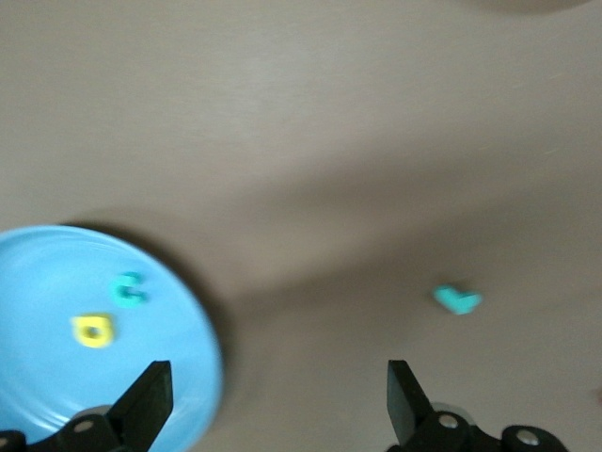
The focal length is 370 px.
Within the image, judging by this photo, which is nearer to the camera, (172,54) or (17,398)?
(172,54)

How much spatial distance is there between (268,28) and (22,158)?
0.186 meters

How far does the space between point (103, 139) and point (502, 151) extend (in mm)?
257

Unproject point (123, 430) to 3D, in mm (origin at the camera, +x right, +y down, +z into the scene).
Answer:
(-55, 62, 111)

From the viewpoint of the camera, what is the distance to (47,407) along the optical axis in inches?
11.10

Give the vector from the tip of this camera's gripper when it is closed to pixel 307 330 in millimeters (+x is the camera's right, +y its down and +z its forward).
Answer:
(13, 10, 101)

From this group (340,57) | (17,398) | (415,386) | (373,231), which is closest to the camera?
(415,386)

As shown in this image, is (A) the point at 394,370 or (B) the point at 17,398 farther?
(B) the point at 17,398

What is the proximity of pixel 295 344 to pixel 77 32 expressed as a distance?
0.816ft

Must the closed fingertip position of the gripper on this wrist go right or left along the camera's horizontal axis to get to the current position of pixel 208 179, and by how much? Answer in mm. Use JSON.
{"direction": "left", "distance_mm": 53}

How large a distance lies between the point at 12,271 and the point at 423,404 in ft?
0.912

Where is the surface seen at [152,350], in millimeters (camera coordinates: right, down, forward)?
(-112, 89, 268)

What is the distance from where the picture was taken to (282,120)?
0.755 feet

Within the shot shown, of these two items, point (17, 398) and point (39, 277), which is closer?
point (39, 277)

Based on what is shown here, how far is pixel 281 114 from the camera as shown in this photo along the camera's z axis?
0.229 meters

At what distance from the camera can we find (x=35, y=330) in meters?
0.270

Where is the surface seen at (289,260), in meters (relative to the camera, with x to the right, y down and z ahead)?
(-0.010, 0.021, 0.252)

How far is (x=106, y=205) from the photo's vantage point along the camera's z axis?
249 millimetres

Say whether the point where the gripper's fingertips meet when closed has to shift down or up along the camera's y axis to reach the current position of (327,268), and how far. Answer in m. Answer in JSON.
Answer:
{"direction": "up", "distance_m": 0.035}

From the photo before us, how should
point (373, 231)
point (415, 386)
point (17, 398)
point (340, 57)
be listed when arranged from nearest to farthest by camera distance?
1. point (415, 386)
2. point (340, 57)
3. point (373, 231)
4. point (17, 398)

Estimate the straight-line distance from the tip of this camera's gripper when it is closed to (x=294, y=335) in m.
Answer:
0.103

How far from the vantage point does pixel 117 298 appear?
0.257 m

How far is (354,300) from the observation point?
0.258 metres

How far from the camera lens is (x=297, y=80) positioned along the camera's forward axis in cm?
22.4

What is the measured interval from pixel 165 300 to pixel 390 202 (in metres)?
0.170

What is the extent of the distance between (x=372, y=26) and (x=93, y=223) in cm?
22.4

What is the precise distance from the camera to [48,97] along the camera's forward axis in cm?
23.2
